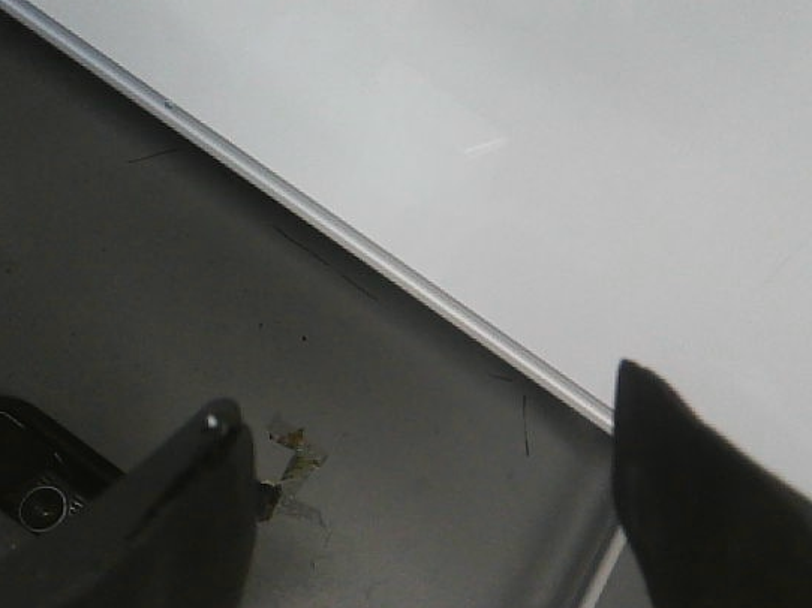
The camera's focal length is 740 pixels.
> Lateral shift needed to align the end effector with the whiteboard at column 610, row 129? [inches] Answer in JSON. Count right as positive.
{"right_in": 4}
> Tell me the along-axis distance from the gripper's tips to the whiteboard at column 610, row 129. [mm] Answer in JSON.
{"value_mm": 278}
